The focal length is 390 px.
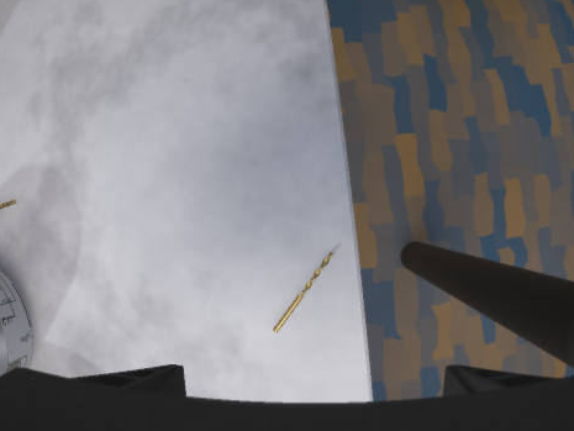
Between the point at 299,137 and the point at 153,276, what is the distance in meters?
0.11

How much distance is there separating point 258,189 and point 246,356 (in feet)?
0.30

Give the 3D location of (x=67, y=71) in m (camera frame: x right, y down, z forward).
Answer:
(-0.144, -0.092, 0.211)

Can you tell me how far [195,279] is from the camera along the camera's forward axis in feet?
0.67

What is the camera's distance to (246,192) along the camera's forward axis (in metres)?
0.20

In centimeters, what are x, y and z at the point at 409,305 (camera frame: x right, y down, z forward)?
(36.4, 27.2, 109.6)

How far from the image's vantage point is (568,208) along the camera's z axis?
3.444ft

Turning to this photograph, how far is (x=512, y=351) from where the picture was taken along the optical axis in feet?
3.49

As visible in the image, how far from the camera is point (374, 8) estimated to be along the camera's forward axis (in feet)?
3.62

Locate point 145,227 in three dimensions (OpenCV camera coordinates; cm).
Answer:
(-7.9, 0.7, 20.6)

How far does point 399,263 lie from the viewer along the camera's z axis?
1.10 m

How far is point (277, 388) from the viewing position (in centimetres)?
20.0

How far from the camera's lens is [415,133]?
1095 mm

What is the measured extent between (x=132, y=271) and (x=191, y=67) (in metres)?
0.12

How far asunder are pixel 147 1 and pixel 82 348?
8.62 inches

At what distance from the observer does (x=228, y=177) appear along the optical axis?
202 mm
